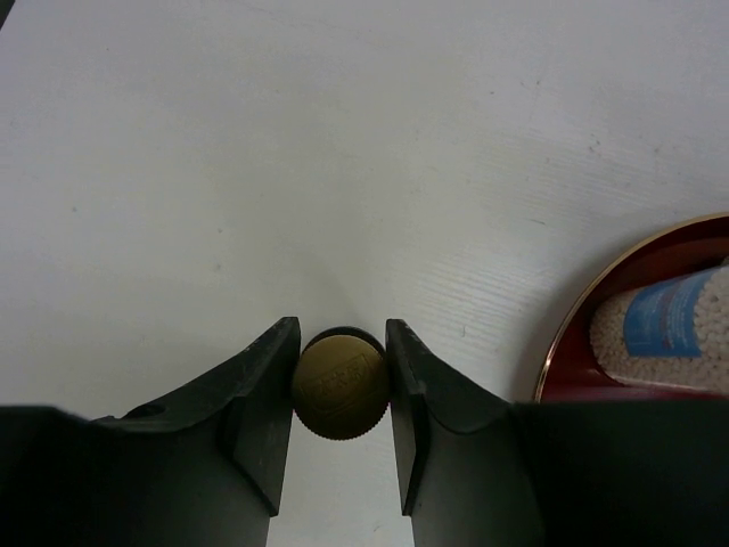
[INFO] nearer item, the point at <273, 32> vs the gold-capped bottle: gold-capped bottle
[INFO] red tray (x, y): <565, 342>
[INFO] nearer the camera, the white bottle or the point at <201, 164>: white bottle
[INFO] 3D distance between the point at <121, 373> and the point at <207, 521> (m): 0.24
